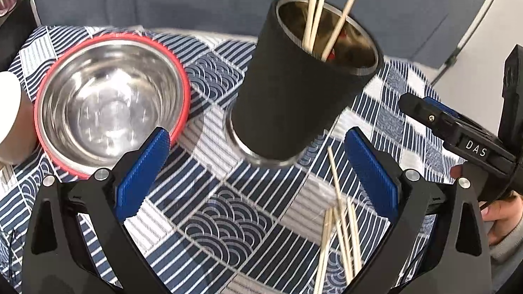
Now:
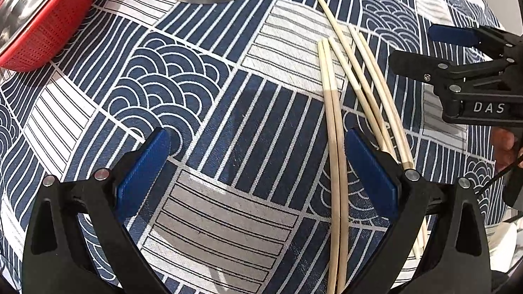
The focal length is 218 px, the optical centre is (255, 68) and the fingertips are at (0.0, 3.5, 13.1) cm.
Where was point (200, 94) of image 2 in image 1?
[253, 235]
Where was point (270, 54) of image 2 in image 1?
[297, 215]
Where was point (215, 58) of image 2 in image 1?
[265, 214]
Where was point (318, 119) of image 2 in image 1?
[315, 255]
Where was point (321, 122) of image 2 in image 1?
[316, 256]
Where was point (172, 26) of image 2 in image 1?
[238, 183]
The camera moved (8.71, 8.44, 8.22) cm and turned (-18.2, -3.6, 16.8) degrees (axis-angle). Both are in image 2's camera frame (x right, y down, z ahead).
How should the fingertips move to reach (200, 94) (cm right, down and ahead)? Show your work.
Same point in image 1: (253, 235)
Lens distortion: too large to triangulate
Depth ~ 13.6 cm
Right of the camera = (x - centre x) * depth / focal length = (200 - 255) * 13.6 / 218 = -3.4 cm
Down from the camera = (y - centre y) * depth / focal length = (94 - 68) * 13.6 / 218 = 1.6 cm
Offset = (right, down, depth) - fingertips = (-3.4, 1.6, 13.6) - (0.0, 3.5, 13.1) = (-3.4, -1.9, 0.5) cm
Between the fingers? maybe
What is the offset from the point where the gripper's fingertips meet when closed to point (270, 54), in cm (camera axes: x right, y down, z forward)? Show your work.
Same point in image 1: (297, 215)
Lens distortion: too large to triangulate
Depth ~ 15.4 cm
Right of the camera = (x - centre x) * depth / focal length = (270 - 255) * 15.4 / 218 = 1.1 cm
Down from the camera = (y - centre y) * depth / focal length = (54 - 68) * 15.4 / 218 = -1.0 cm
Offset = (right, down, depth) - fingertips = (1.1, -1.0, 15.4) - (0.0, 3.5, 13.1) = (1.1, -4.5, 2.3) cm
Between the fingers? no
